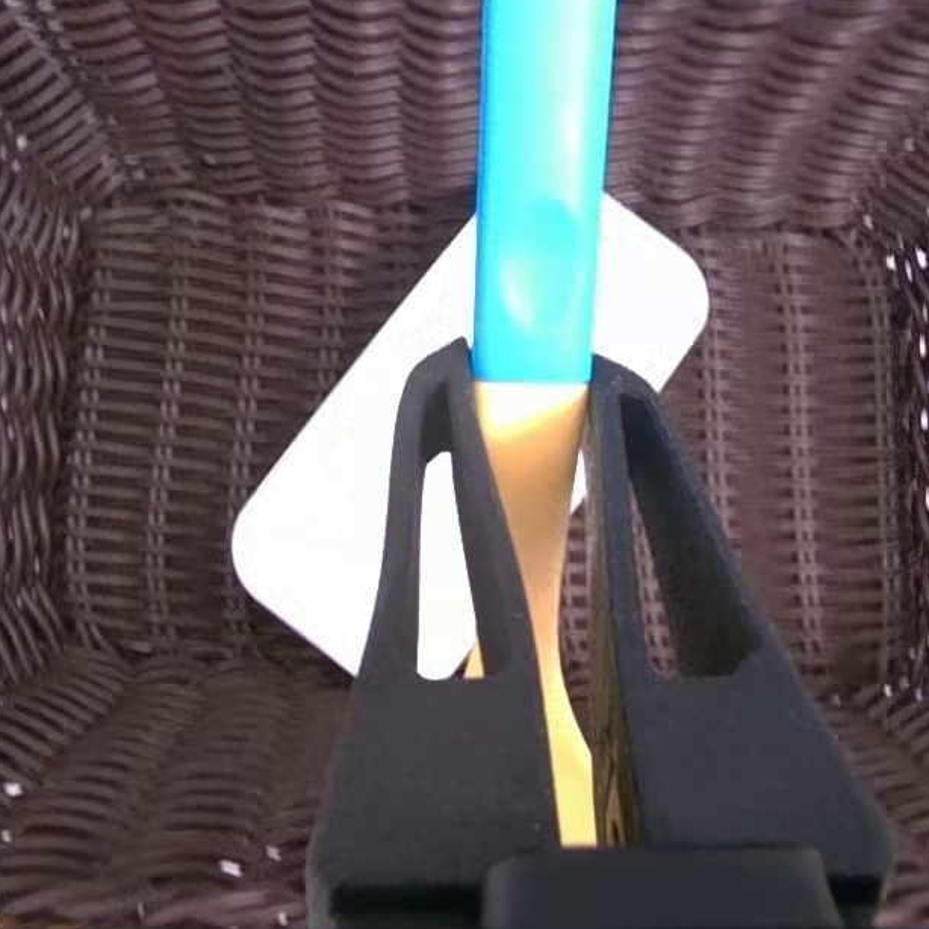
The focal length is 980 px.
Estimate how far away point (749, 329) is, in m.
0.281
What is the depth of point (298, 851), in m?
0.177
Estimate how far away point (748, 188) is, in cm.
27.2
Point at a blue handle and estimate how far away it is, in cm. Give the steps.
Position in the image: (534, 297)
Edges: (482, 117), (607, 123)
Size in pixels = sqrt((607 - 482)^2 + (123 - 117)^2) = 125 px
Real size ≈ 1.4 cm
Depth = focal length * real size / size in pixels = 980 * 1.4 / 125 = 11.0 cm
